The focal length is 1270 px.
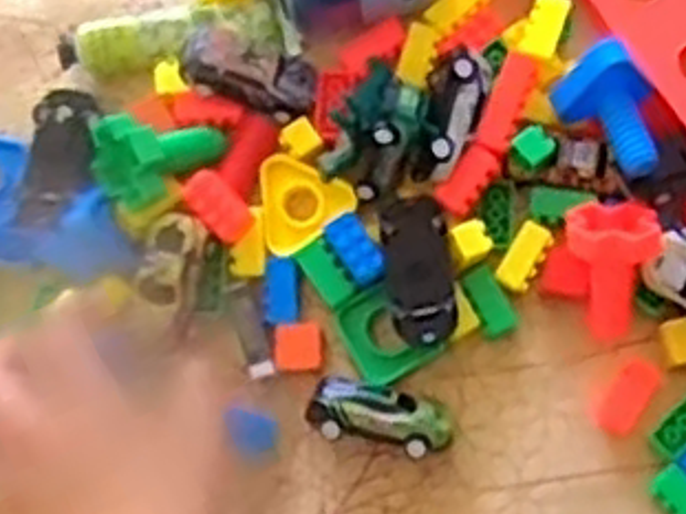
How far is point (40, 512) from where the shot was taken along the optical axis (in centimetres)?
48.8

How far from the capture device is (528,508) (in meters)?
0.575

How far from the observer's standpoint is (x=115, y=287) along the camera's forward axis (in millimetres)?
569

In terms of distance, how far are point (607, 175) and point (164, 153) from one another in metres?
0.197

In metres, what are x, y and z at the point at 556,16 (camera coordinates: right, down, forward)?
(0.100, -0.113, 0.590)

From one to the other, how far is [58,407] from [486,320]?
196 mm

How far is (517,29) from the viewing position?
0.593 m

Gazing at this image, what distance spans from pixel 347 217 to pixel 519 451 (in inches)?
5.22

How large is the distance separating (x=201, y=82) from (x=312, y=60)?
5.3 cm

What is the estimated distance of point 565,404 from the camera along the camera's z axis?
576 millimetres

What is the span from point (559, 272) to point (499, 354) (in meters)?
0.046

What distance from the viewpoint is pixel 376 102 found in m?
0.587

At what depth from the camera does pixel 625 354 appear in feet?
1.879

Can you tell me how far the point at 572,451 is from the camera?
0.574 meters

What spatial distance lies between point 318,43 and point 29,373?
8.14 inches

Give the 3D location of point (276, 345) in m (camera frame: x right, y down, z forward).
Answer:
(-0.030, 0.040, 0.580)

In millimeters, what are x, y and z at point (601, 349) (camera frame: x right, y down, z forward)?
(118, 42, 574)

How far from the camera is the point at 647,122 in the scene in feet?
1.879
